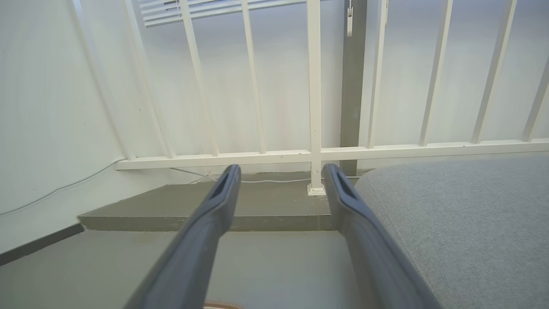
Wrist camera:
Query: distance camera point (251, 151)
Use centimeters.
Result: It's roughly 111.5 centimeters from the lens.
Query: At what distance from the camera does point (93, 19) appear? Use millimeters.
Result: That's 737 millimeters.
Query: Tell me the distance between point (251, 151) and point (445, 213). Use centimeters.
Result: I'd say 88.8 centimeters.
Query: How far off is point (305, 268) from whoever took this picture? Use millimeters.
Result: Looks like 643 millimeters.
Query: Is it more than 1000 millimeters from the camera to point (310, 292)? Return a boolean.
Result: false
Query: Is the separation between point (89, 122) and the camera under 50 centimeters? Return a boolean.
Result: false
